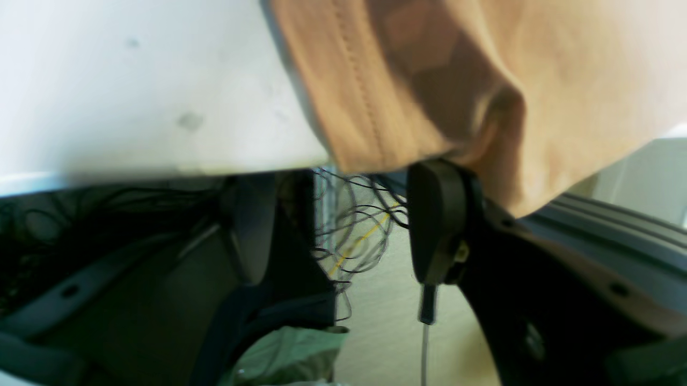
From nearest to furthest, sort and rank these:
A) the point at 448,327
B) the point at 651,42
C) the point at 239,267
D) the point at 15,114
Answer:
the point at 15,114 → the point at 239,267 → the point at 651,42 → the point at 448,327

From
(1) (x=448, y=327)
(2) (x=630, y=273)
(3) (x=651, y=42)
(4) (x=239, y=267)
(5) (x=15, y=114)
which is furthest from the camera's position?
(1) (x=448, y=327)

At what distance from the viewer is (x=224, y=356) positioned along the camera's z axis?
377 mm

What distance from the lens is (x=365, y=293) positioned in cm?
116.5

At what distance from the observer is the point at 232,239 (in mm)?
82

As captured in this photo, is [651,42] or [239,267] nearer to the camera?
[239,267]

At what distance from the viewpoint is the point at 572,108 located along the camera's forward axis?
116 millimetres

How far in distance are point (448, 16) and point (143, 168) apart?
97 mm

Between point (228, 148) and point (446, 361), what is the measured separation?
1.740 m

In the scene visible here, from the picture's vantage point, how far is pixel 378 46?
8.6 centimetres

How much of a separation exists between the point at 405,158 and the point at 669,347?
0.073 metres

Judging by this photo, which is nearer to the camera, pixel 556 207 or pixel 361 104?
pixel 361 104

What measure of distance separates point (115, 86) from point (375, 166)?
0.071m

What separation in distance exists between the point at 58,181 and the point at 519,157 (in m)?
0.130

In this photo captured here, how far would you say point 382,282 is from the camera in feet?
3.885

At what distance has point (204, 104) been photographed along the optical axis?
0.236ft

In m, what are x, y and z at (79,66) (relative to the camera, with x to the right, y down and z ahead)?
(-0.057, -0.027, 0.060)

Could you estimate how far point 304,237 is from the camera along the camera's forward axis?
90.4 centimetres

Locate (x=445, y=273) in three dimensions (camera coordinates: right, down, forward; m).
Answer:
(0.029, 0.024, 0.089)

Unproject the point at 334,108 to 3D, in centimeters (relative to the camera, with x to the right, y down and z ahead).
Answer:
(-0.4, -2.6, 8.6)

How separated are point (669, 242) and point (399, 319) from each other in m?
1.207

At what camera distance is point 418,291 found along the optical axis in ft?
4.230
